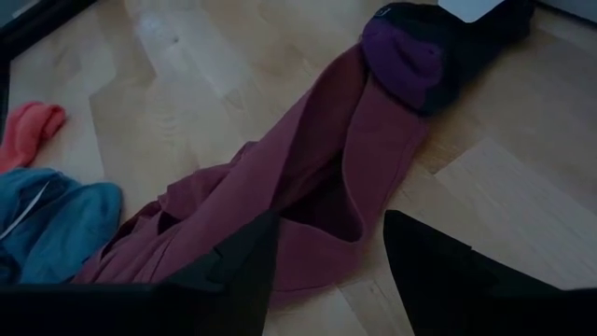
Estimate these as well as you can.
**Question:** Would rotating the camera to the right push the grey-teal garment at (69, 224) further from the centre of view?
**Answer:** yes

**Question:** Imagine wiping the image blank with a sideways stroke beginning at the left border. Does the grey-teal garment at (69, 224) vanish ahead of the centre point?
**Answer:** yes

